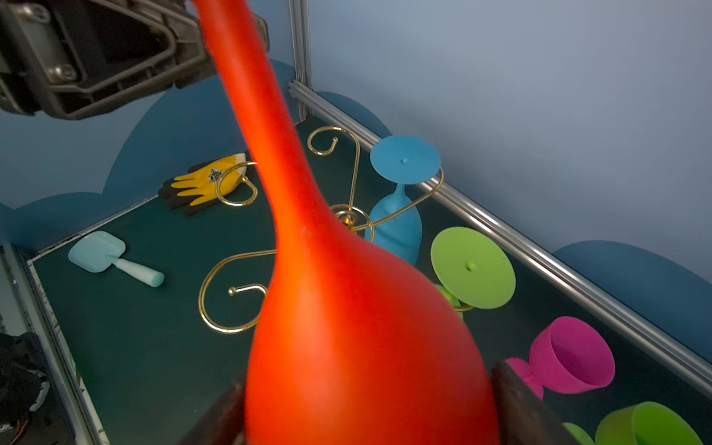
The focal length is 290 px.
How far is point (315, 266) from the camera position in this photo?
0.068m

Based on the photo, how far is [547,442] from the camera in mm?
64

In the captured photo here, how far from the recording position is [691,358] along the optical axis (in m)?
0.471

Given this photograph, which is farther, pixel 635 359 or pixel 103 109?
pixel 635 359

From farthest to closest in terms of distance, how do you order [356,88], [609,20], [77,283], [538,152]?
[356,88]
[77,283]
[538,152]
[609,20]

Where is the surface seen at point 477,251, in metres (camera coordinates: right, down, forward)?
(0.112, 0.024, 0.263)

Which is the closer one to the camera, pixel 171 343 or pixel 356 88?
pixel 171 343

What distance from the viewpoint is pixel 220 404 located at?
0.076 m

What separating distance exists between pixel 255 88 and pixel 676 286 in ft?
2.319

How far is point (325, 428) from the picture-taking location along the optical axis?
0.204 feet

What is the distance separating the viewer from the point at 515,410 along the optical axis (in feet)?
0.247

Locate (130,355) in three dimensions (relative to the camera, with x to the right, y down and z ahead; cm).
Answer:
(-37.3, 20.6, 50.8)

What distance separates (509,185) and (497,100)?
16.5cm

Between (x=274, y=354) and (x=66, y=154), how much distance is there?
2.557ft

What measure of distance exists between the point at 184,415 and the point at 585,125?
754 millimetres

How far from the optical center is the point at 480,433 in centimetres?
6.9

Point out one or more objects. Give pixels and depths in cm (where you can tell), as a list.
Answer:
- yellow glove (207, 184): 69.9 cm
- pink glass (571, 356)

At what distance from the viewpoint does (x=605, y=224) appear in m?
0.496
